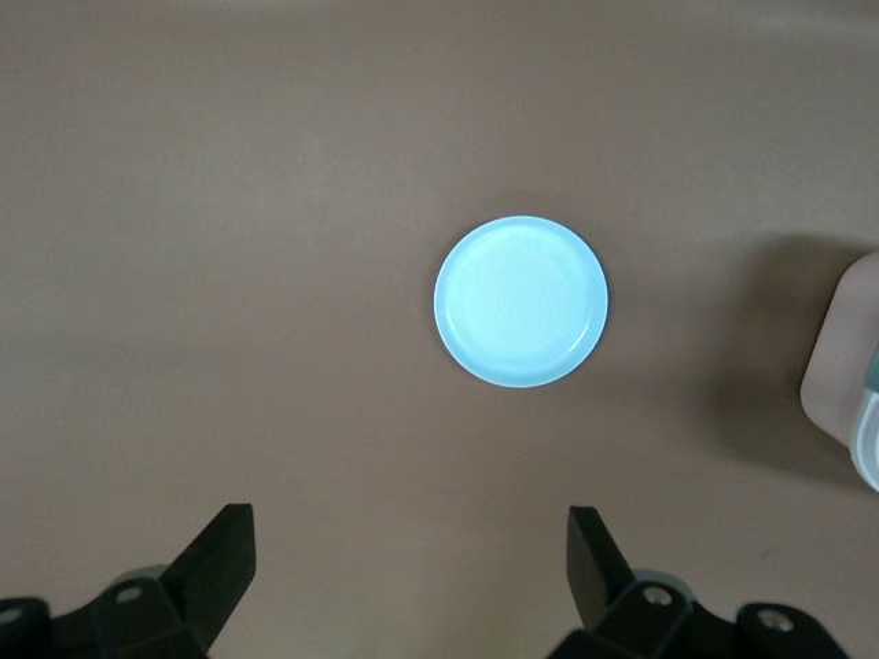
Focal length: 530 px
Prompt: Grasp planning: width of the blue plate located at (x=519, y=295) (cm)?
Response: ~18.7 cm

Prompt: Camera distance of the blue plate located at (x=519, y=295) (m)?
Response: ~0.589 m

